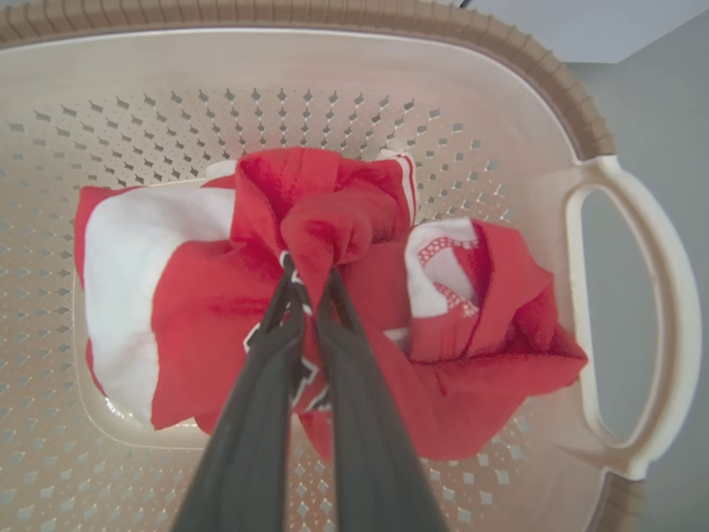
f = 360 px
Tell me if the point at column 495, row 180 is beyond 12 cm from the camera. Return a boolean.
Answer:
True
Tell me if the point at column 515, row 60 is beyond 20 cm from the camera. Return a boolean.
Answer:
False
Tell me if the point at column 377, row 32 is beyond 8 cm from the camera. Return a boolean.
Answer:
True
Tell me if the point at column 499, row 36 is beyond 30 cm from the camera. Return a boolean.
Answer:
False
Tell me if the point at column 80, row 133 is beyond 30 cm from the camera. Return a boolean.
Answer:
False
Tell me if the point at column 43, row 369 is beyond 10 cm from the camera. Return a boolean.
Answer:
True
